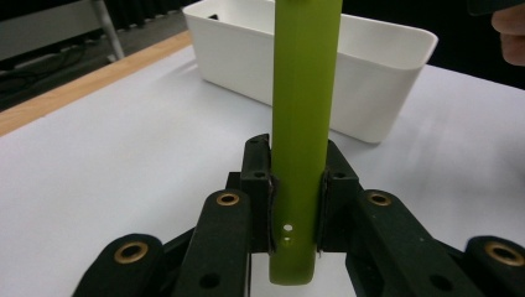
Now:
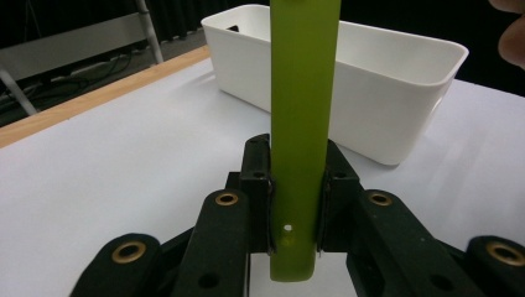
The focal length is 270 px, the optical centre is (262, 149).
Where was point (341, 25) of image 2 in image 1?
hidden
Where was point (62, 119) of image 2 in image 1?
[33, 117]
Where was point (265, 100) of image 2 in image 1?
[252, 89]
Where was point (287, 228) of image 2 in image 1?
moved
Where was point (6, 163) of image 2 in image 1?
out of view
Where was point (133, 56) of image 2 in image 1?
[87, 46]
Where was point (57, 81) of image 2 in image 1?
[1, 76]
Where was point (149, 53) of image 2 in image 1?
[105, 43]
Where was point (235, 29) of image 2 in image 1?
[216, 17]
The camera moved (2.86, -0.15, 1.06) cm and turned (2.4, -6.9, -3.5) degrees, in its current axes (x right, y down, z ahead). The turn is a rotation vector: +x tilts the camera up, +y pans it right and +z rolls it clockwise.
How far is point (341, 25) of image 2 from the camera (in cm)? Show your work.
Same point in image 1: hidden, so can't triangulate
Depth ≈ 30.7 cm
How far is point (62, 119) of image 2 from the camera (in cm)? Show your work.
Same point in image 1: (33, 117)
Lens distortion: small
With the camera's turn undone = (33, 117) rotated by (-2.4, 6.9, 3.5) degrees = (87, 119)
Parallax in x = 87 - 62 = 25 px
Pixels from centre = 87 - 262 = -175 px
Depth = (focal length × move right - pixels from centre × move ahead) / parallax = (270 × 2.86 - (-175) × 1.06) / 25 = (772.2 - (-185.5)) / 25 = 957.7 / 25 = 38.3 cm
